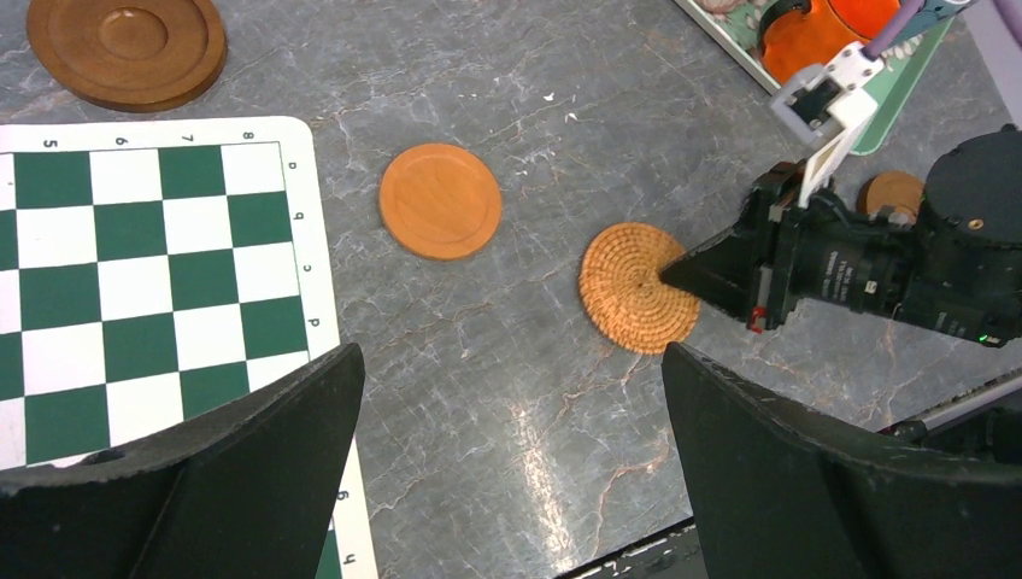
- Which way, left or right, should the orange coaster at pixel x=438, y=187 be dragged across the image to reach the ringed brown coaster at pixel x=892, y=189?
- Right.
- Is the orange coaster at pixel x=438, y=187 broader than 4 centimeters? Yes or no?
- Yes.
